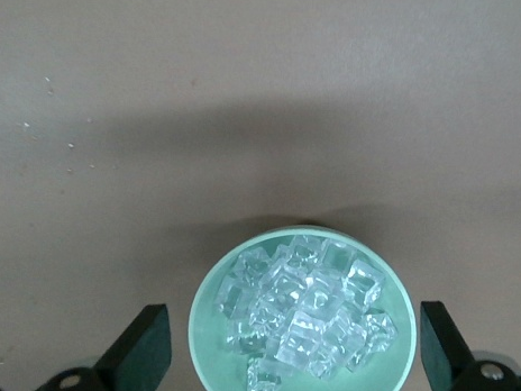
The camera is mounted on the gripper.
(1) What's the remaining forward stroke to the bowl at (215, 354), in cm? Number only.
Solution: 10.0
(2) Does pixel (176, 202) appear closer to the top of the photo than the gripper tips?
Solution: yes
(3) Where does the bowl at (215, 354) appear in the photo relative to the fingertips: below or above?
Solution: below
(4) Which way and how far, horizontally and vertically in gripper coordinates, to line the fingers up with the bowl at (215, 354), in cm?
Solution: left 5.7, down 7.9
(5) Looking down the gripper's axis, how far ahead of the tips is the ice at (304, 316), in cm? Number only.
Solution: 11.0
